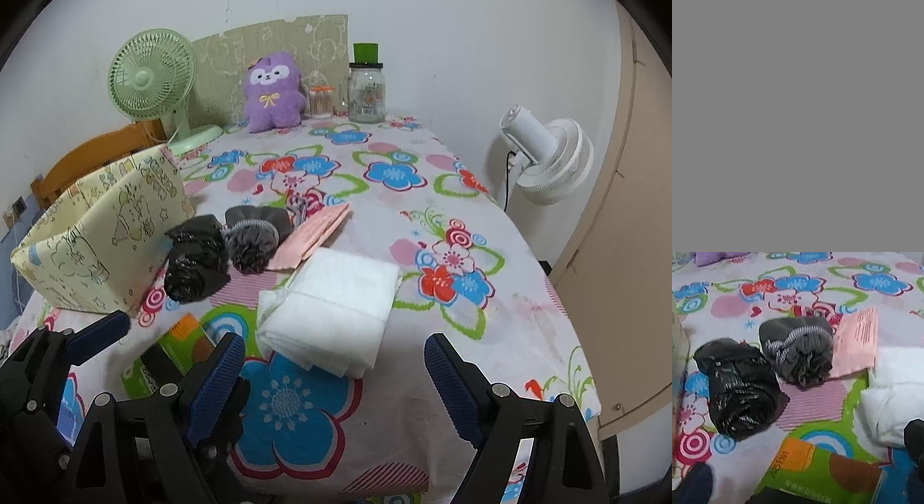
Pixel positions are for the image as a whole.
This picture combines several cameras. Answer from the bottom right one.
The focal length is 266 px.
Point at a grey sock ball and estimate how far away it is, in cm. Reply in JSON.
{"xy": [801, 351], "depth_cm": 18.3}
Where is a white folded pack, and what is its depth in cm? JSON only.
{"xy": [919, 388], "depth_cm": 15.3}
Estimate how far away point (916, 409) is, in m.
0.142
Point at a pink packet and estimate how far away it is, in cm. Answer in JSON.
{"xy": [855, 340], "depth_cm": 20.8}
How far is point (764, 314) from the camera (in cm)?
28.5
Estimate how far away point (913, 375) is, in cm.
16.4
